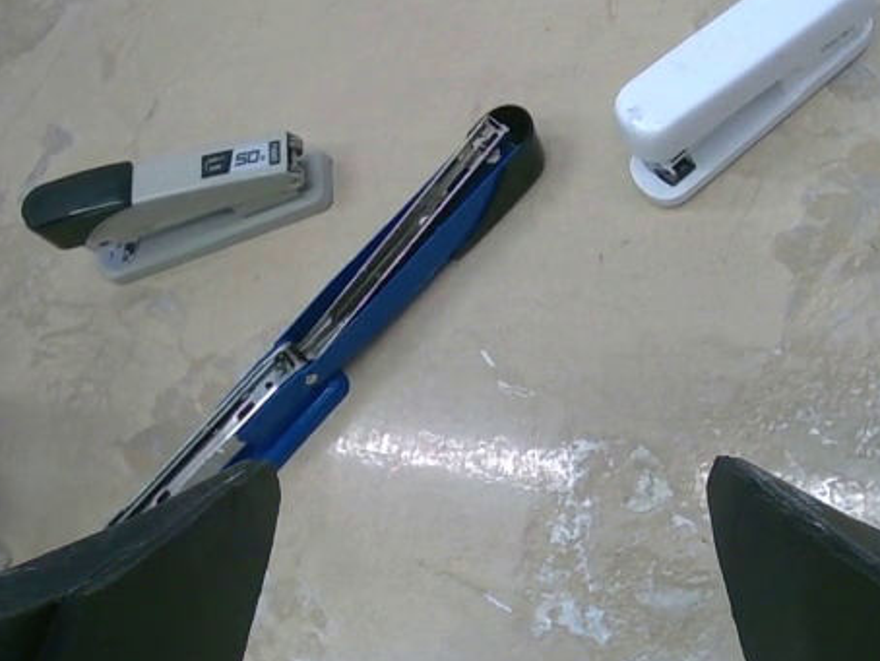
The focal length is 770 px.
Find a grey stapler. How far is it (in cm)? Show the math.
Position in the image: (156, 216)
Edges: (52, 241), (330, 162)
Span in pixels = √((330 − 52)² + (241 − 162)²) = 289 px
Actual span ≈ 14.8 cm
Depth = focal length × actual span / span in pixels = 770 × 14.8 / 289 = 39.4 cm
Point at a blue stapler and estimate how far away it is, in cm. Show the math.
Position in the image: (289, 392)
Edges: (308, 306), (359, 353)
Span in pixels = √((359 − 308)² + (353 − 306)²) = 69 px
Actual span ≈ 3.0 cm
Depth = focal length × actual span / span in pixels = 770 × 3.0 / 69 = 33.5 cm
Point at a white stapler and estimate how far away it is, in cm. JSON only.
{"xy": [694, 111], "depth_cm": 26.3}
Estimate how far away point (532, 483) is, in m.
0.30
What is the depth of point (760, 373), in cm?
27.7
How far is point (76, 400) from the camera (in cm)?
41.5
